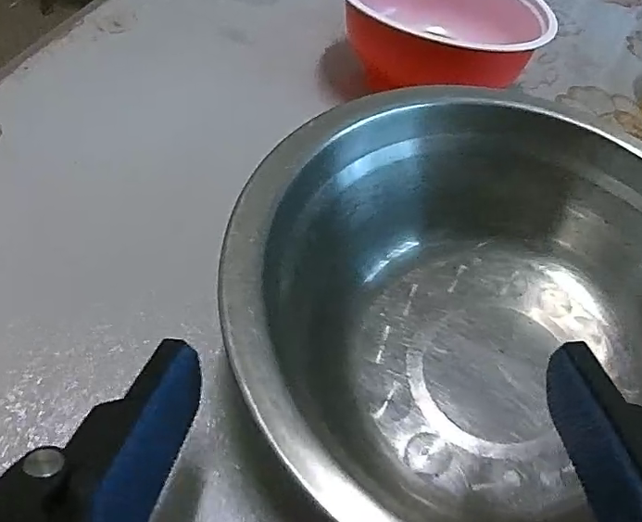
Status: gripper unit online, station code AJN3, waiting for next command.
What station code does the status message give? AJN3
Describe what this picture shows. A gripper with dark blue pads is held over an empty, shiny metal bowl on a pale table, with a red, white-rimmed container behind it.
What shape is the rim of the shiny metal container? Round
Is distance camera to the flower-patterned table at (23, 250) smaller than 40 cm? yes
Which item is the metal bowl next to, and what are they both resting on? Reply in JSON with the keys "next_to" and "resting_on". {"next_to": "red cup or bowl with a white rim", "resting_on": "table"}
